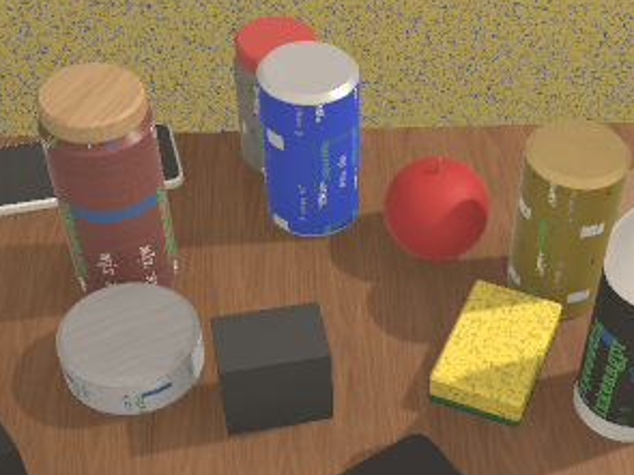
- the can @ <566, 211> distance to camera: 0.68 m
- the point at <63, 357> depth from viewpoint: 0.69 m
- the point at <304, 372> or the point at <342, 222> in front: The point at <304, 372>
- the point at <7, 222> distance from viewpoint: 0.83 m
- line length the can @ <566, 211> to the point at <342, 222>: 0.18 m
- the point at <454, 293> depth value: 0.77 m
